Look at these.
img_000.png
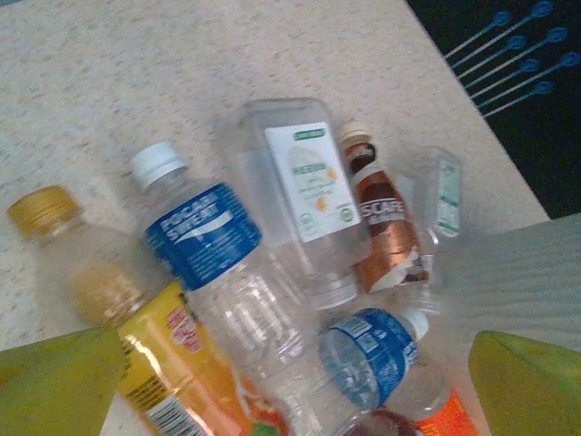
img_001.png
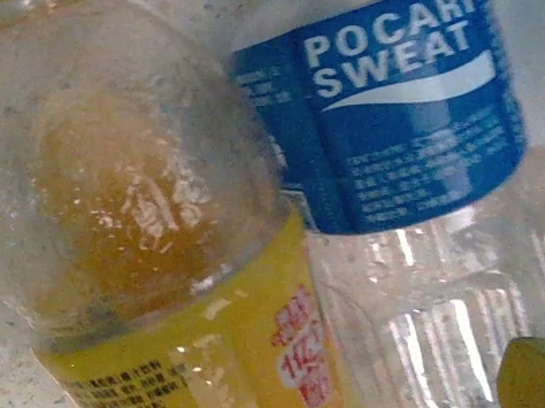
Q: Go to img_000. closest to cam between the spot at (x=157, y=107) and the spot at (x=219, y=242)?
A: the spot at (x=219, y=242)
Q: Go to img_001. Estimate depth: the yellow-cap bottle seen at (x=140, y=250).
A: about 9.1 cm
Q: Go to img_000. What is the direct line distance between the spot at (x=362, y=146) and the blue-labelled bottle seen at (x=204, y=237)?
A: about 19.1 cm
